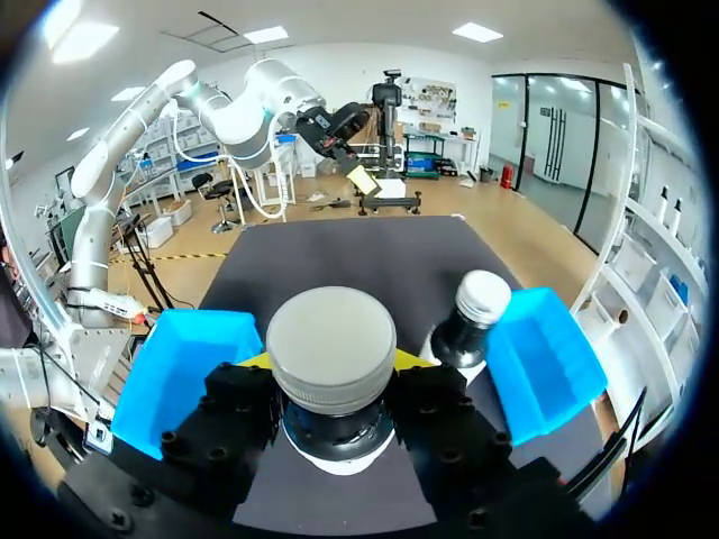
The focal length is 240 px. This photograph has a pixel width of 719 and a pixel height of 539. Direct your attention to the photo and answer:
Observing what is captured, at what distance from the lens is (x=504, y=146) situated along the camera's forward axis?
132.18 inches

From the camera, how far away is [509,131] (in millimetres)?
3101

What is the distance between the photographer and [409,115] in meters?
3.572

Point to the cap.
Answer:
(331, 348)

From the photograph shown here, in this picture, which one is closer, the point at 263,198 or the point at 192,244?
the point at 192,244

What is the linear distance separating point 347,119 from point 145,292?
2.108m

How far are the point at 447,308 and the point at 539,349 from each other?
7.80 inches

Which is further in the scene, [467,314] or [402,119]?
[402,119]

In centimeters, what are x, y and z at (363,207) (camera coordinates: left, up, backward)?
(-17.9, 59.3, -247.6)

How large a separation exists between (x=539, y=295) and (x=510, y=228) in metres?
2.538

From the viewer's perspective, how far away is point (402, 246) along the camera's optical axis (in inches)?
22.10

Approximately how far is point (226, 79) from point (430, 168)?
13.317 ft

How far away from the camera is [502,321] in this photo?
0.343 m

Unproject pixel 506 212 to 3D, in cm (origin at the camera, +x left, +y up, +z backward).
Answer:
(-212.4, 66.9, -260.2)

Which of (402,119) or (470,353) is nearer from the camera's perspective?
(470,353)

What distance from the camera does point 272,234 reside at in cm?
62.1

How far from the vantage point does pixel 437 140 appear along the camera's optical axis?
11.881 ft

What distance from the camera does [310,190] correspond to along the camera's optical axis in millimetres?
3196
